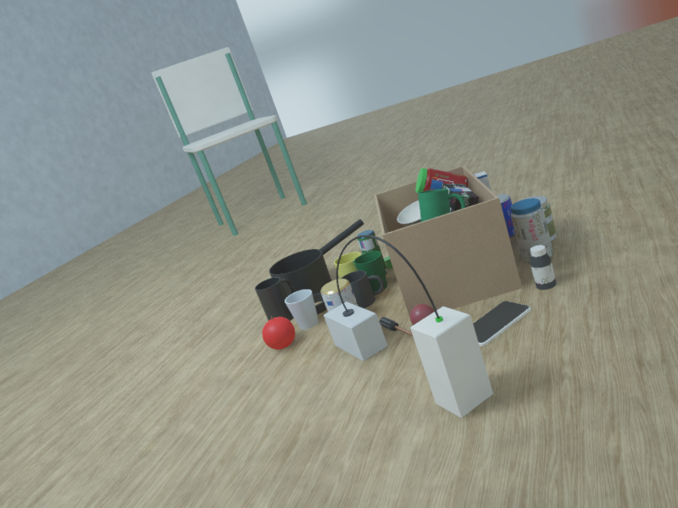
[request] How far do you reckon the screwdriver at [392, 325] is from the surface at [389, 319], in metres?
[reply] 0.03
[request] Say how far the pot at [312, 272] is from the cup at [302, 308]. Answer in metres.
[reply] 0.22
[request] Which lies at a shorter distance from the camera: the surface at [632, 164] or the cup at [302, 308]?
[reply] cup at [302, 308]
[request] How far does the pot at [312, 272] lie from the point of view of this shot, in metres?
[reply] 1.60
